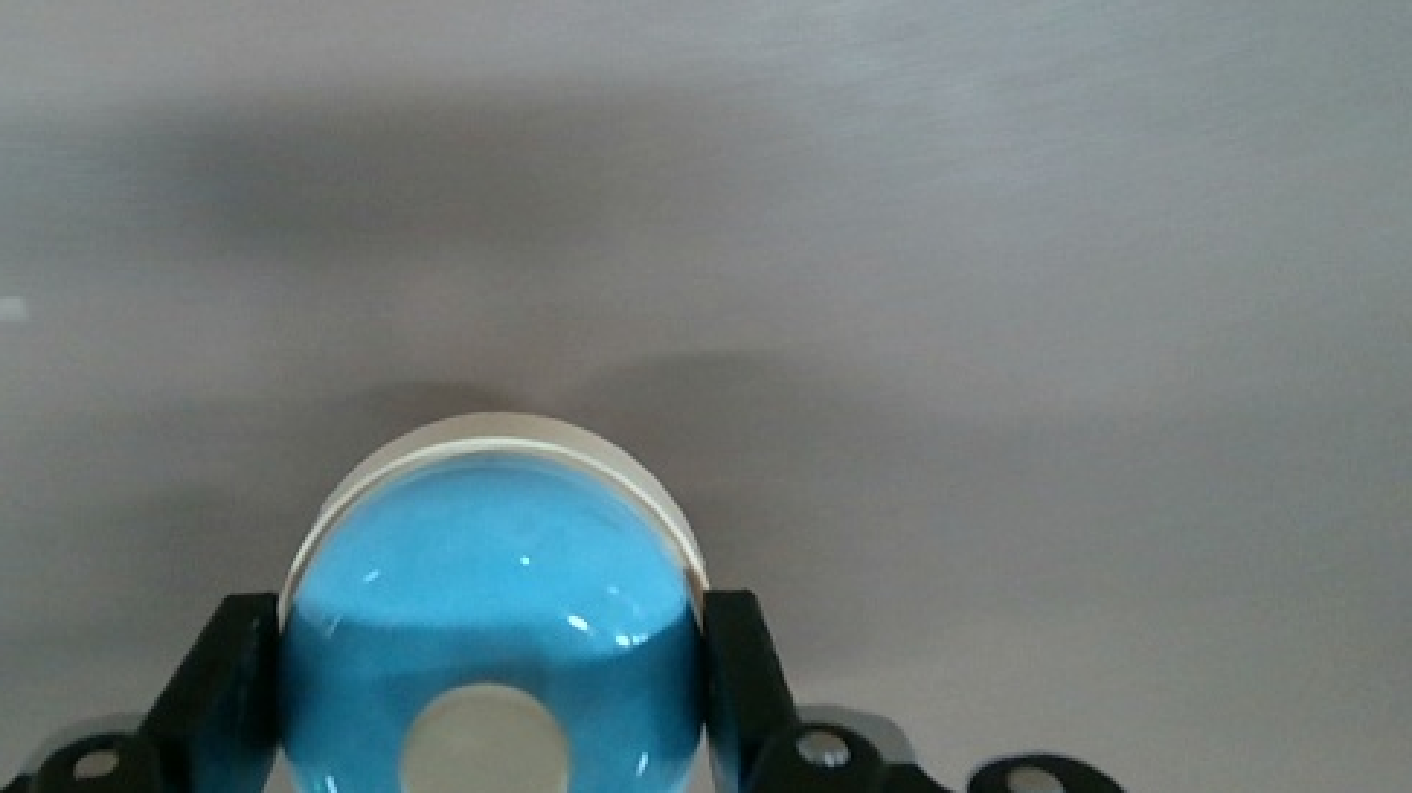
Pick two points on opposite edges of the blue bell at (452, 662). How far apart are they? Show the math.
True span ≈ 5.3 cm
Edges: (283, 659), (699, 667)
Span in pixels = √((699 − 283)² + (667 − 659)²) = 416 px
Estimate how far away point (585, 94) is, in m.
0.198
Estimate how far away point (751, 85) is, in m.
0.195
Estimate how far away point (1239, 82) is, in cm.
19.0
